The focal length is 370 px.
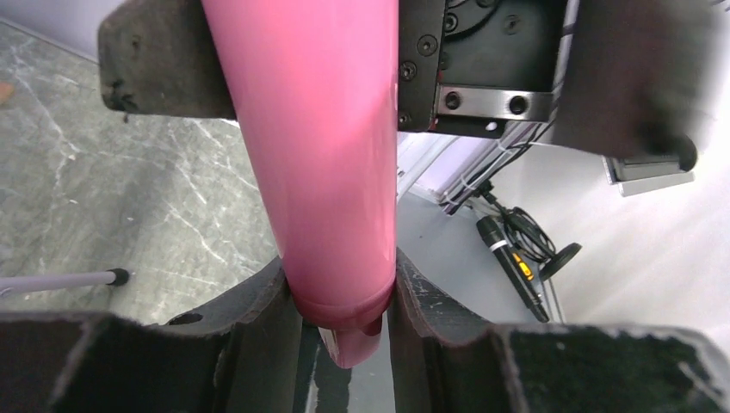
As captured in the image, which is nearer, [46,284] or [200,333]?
[200,333]

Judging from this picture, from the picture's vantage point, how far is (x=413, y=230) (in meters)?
0.717

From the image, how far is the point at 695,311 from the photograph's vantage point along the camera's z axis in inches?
58.07

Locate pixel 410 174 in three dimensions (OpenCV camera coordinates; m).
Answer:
(0.057, -0.043, 0.460)

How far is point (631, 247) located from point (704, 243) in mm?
225

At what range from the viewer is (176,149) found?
22.81 inches

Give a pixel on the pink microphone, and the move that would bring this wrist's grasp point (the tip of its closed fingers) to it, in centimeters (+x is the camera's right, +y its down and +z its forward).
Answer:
(318,155), offset (-0.3, -2.9, -7.2)

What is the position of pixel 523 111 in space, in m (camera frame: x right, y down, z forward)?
(0.053, -0.032, 0.123)

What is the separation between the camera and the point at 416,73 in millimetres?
122

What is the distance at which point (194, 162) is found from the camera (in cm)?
58.1

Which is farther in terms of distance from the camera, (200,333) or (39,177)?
(39,177)

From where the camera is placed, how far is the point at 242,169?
61.6 centimetres

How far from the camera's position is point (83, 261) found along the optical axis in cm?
42.4

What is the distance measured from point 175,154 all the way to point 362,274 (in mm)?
564

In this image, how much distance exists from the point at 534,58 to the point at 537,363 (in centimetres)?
11.8

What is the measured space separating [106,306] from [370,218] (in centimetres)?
44.0

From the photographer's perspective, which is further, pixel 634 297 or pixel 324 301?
pixel 634 297

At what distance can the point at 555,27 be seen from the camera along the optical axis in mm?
119
